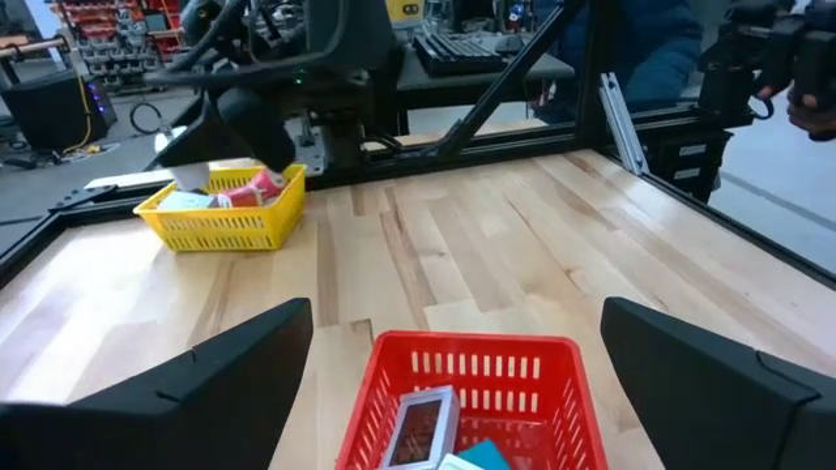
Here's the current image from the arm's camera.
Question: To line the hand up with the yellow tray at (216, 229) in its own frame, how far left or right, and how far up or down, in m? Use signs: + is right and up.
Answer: (-0.221, -0.082)

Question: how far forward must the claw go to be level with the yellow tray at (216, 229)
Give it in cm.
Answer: 31.0

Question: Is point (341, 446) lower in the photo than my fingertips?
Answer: yes

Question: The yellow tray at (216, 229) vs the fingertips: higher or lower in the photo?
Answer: higher

